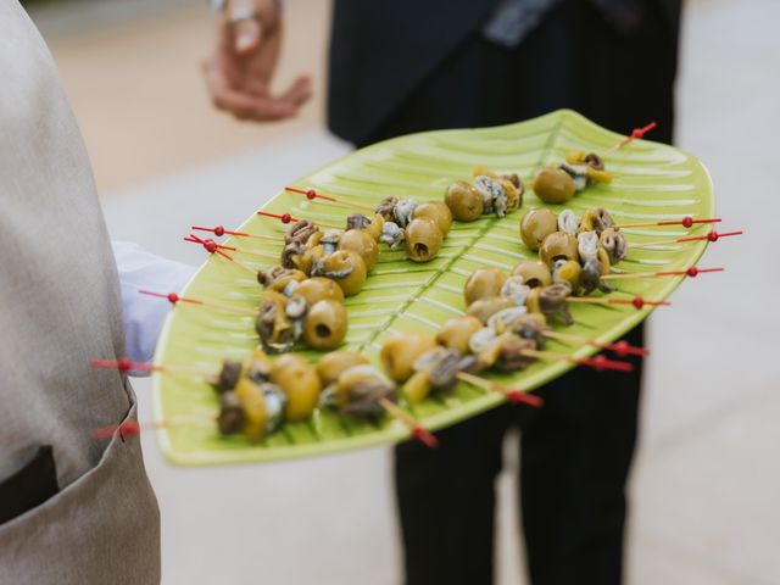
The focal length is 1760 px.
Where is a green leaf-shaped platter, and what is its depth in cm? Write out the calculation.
Position in the image: (433, 280)
Edge pixels: (155, 393), (691, 159)
Size in the image = √((691 - 155)² + (393 - 159)²) = 585 px
True size ≈ 33.2 cm
Distance = focal length × true size / size in the image = 1760 × 33.2 / 585 = 99.9 cm
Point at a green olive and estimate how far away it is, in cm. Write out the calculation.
Position in the image: (296, 388)
Edge pixels: (285, 356), (306, 417)
Size in the image = √((306 - 285)² + (417 - 356)²) = 65 px
True size ≈ 3.1 cm
Distance = focal length × true size / size in the image = 1760 × 3.1 / 65 = 83.9 cm
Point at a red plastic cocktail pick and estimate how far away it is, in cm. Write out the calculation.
Position in the image: (662, 273)
Edge pixels: (601, 277), (724, 269)
Size in the image = √((724 - 601)² + (277 - 269)²) = 123 px
True size ≈ 6.5 cm
Distance = focal length × true size / size in the image = 1760 × 6.5 / 123 = 93.0 cm
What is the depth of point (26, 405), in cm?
94.7
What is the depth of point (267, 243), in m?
1.007
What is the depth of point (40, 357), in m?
0.959
